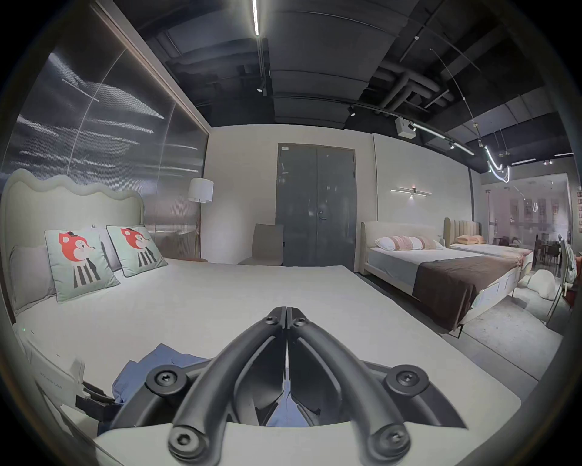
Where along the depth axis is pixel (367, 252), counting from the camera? roughly 2.748 m
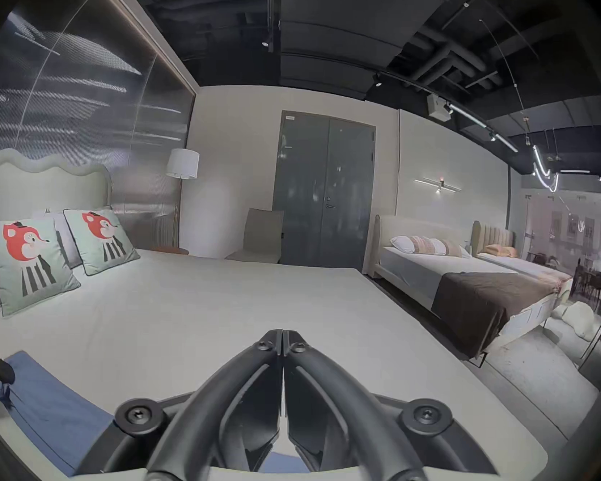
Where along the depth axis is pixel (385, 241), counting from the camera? roughly 2.802 m
